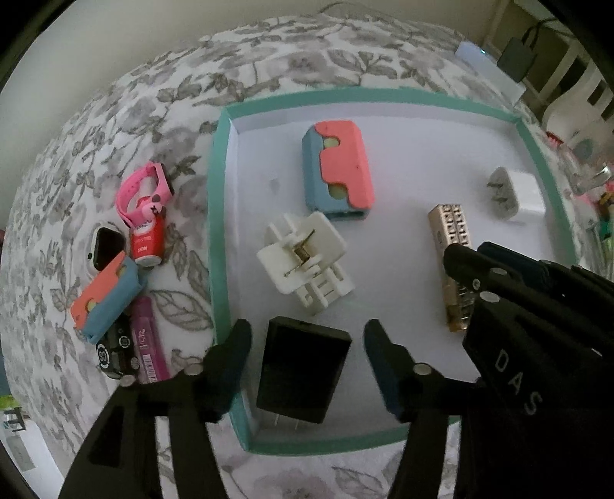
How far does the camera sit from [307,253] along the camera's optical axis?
105mm

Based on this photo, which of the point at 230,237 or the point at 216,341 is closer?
the point at 216,341

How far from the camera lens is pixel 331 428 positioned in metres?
0.126

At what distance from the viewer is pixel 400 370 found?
0.072 metres

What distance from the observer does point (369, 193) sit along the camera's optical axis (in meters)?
0.132

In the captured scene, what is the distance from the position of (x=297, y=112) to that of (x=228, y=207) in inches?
3.67

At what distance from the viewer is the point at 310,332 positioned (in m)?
0.109

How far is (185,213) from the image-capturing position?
0.163 m

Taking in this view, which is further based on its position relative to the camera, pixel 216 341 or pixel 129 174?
pixel 129 174

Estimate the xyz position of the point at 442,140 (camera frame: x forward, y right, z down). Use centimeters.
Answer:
(15.7, 11.6, -10.5)

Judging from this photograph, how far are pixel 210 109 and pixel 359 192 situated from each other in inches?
6.86

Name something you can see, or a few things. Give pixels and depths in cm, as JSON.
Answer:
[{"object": "teal-rimmed white tray", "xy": [218, 230], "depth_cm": 13.3}, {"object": "coral-and-blue case", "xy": [342, 168], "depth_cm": 13.5}, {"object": "pink watch", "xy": [142, 192], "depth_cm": 15.3}, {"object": "white clip", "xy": [307, 265], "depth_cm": 10.2}, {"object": "purple tube", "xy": [148, 346], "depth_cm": 13.6}, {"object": "red can", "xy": [146, 242], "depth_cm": 14.3}]

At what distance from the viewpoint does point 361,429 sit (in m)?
0.124

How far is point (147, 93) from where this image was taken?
20.6 cm

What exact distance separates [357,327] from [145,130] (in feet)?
0.946

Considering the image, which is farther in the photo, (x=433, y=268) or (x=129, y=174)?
(x=129, y=174)

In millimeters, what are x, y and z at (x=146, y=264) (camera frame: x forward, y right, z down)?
(149, -120, 1)

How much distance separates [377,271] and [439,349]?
6.8cm
